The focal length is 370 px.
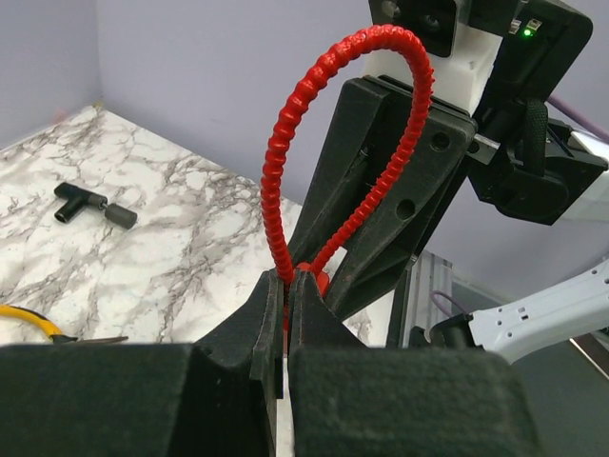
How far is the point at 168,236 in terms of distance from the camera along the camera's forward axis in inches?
23.91

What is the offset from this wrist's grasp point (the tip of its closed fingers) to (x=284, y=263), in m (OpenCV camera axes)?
(-0.001, -0.009, -0.022)

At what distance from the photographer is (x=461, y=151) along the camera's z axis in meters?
0.16

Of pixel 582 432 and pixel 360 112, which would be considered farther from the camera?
pixel 582 432

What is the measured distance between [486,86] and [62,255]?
0.56m

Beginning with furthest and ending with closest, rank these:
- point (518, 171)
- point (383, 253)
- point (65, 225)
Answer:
point (65, 225), point (518, 171), point (383, 253)

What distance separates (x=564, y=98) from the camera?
0.55 m

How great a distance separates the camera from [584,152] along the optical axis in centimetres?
26.5

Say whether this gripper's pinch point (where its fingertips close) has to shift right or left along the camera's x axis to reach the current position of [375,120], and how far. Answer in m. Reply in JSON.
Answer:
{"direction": "right", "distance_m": 0.038}

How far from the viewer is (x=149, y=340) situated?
48.5cm

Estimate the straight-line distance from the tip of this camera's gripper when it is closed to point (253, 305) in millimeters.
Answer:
47

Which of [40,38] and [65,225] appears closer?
[65,225]

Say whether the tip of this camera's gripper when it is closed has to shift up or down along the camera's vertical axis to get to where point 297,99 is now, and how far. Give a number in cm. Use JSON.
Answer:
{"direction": "up", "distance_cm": 5.6}

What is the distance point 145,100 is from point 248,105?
235mm

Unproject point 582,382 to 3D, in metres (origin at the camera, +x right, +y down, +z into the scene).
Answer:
(0.517, 0.280, 0.692)

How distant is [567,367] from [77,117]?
3.502 ft

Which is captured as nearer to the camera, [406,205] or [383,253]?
[406,205]

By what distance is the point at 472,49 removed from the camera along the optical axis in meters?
0.16

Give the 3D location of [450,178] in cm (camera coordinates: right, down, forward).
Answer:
(6.5, -2.5, 17.0)

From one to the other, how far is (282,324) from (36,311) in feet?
1.65

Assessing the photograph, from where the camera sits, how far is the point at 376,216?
0.563ft

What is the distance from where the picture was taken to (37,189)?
583 mm

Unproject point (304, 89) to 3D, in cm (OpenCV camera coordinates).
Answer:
(-0.1, -4.0, 10.5)

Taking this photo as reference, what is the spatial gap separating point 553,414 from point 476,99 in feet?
2.17

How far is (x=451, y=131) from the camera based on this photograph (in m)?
0.15

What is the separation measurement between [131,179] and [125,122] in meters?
0.18

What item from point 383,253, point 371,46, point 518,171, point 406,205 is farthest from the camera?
point 518,171
